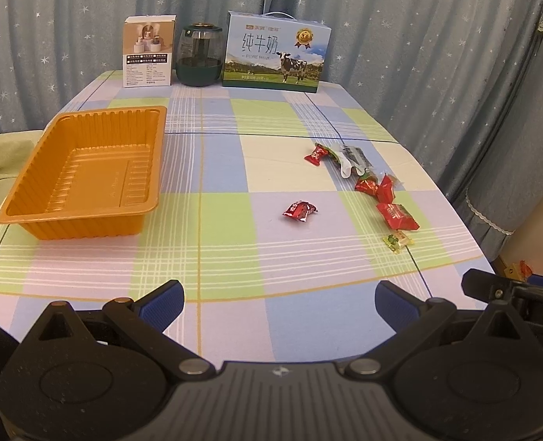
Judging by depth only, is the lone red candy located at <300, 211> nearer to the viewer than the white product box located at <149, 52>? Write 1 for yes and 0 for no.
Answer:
1
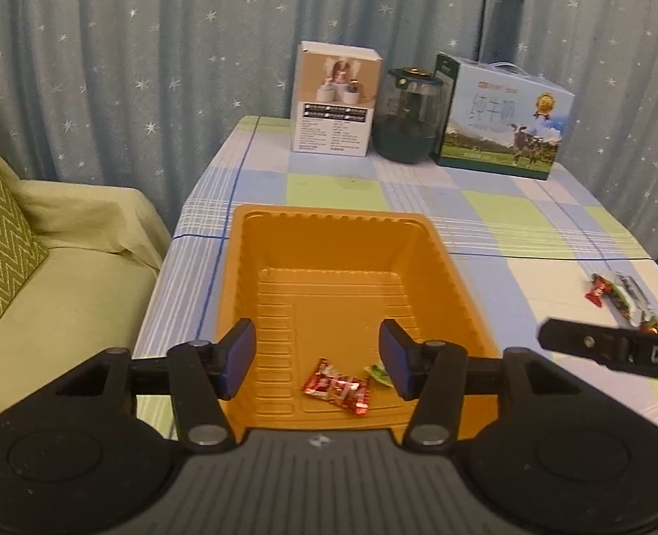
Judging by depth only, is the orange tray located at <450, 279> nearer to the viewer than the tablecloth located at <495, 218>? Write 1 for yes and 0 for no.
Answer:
1
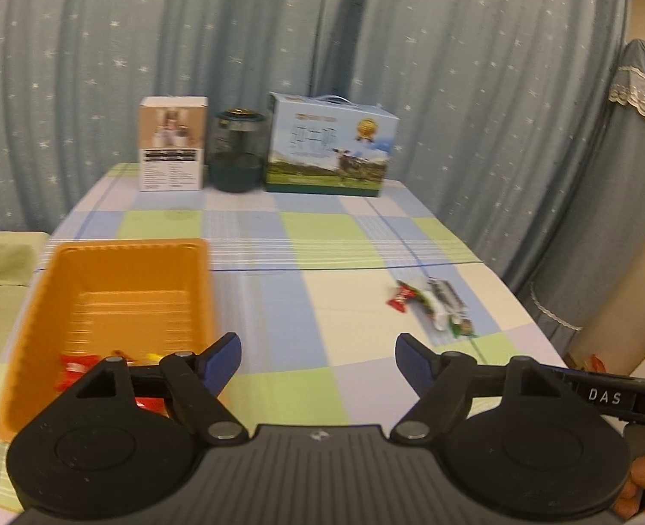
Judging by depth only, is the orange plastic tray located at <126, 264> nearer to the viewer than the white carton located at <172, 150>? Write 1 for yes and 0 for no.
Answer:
1
